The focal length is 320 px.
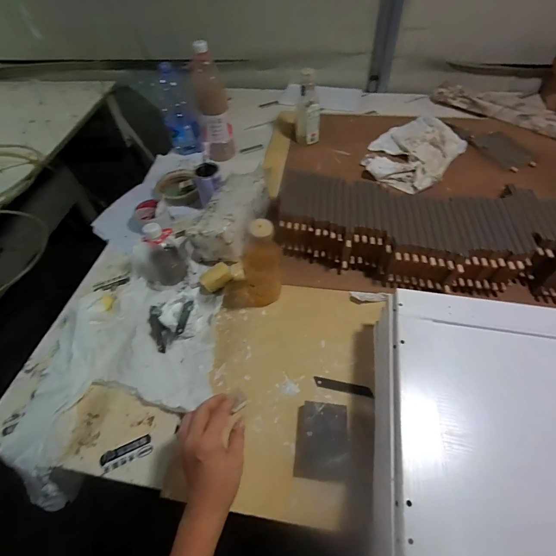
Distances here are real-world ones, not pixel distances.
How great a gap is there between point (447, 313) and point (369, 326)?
164 mm

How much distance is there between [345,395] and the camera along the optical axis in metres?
0.542

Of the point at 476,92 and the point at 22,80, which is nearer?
the point at 476,92

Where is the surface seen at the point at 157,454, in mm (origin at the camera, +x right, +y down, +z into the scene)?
(-194, 282, 520)

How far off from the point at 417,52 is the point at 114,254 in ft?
4.075

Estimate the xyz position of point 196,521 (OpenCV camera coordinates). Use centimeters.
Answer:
(-8.9, 26.7, 35.5)

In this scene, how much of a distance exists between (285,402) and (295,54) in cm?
126.4

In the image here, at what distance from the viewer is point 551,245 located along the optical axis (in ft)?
1.957

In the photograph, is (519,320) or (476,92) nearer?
(519,320)

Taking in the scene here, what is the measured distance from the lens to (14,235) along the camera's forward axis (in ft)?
4.563

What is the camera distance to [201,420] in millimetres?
419

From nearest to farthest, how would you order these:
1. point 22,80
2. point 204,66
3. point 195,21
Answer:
point 204,66 < point 195,21 < point 22,80

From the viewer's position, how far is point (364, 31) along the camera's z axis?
1153 mm

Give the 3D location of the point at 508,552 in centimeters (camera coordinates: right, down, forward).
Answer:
(29.9, 35.6, 42.1)

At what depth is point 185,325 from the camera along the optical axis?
0.601m

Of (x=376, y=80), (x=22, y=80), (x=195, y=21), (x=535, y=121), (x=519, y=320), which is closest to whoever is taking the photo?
(x=519, y=320)

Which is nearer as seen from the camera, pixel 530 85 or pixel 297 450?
pixel 297 450

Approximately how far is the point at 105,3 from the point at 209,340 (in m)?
1.328

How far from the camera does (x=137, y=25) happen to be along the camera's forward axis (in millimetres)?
1217

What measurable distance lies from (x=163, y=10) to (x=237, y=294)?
3.694 feet

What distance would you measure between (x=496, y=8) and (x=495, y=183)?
0.626m

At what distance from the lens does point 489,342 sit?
1.587 feet

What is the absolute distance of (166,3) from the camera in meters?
1.117
